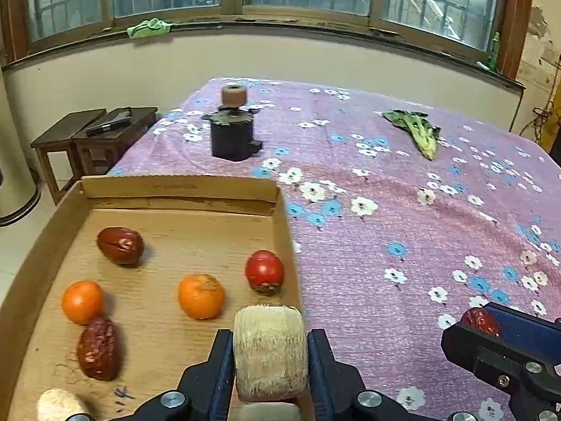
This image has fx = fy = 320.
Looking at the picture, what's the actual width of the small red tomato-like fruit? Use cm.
3.0 cm

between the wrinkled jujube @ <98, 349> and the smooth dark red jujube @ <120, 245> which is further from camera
the smooth dark red jujube

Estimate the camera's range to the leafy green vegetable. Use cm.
48.1 cm

